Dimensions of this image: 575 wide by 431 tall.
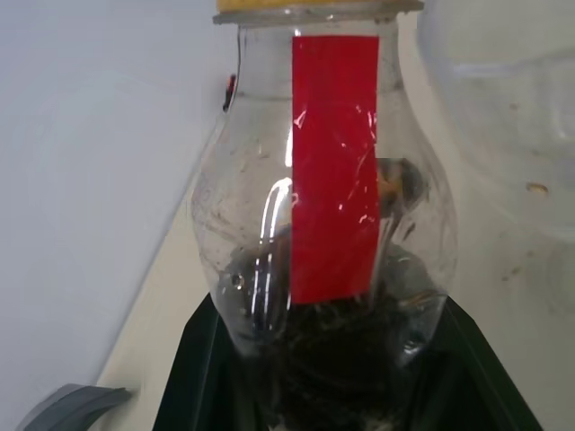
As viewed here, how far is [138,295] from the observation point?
561mm

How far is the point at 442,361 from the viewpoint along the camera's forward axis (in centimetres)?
6.6

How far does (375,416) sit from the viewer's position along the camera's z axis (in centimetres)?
6.5

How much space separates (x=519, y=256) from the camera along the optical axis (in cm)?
20.2

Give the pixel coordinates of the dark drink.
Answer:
(333, 356)

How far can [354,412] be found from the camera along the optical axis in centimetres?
6.5

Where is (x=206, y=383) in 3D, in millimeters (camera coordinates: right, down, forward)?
(-13, 28, 58)

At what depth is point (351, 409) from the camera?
65mm

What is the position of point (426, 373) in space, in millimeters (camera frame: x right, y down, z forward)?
(27, 30, 67)

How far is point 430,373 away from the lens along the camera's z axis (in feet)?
0.22

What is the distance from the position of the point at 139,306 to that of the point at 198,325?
52.7 cm

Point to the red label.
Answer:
(331, 162)

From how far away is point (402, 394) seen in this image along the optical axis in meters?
0.07
